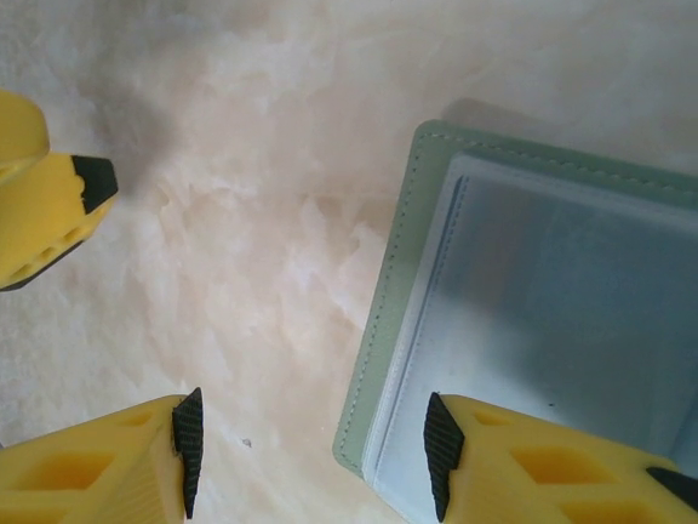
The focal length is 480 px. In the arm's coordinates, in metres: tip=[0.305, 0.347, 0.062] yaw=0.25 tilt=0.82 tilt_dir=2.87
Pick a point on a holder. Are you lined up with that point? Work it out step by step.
Holder: at (389, 306)
Where the gripper would land, going straight down: (412, 368)
Error right in the image: about -0.010 m
Error up in the image: about 0.015 m
Image right, in the arm's axes = (cos(yaw), sin(yaw)) = (cos(0.25), sin(0.25)) = (0.969, 0.247)
Image up, in the arm's axes = (-sin(yaw), cos(yaw)) = (-0.247, 0.969)
Move = error right * image right + error up * image up = -0.010 * (0.969, 0.247) + 0.015 * (-0.247, 0.969) = (-0.013, 0.012) m
New position = tip + move = (0.305, 0.347) + (-0.013, 0.012) = (0.292, 0.359) m
Length of the move = sqrt((-0.013)^2 + 0.012^2) = 0.018 m
Lined up (within 0.02 m)? 0.018 < 0.02, so yes
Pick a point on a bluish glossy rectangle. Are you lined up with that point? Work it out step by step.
Bluish glossy rectangle: at (564, 294)
Where the gripper would land, going straight down: (412, 368)
Error right in the image: about 0.035 m
Error up in the image: about 0.024 m
Image right, in the arm's axes = (cos(yaw), sin(yaw)) = (cos(0.25), sin(0.25)) = (0.969, 0.247)
Image up, in the arm's axes = (-sin(yaw), cos(yaw)) = (-0.247, 0.969)
Move = error right * image right + error up * image up = 0.035 * (0.969, 0.247) + 0.024 * (-0.247, 0.969) = (0.028, 0.032) m
New position = tip + move = (0.305, 0.347) + (0.028, 0.032) = (0.333, 0.379) m
Length of the move = sqrt(0.028^2 + 0.032^2) = 0.043 m
Lined up (within 0.02 m)? 0.043 >= 0.02, so no
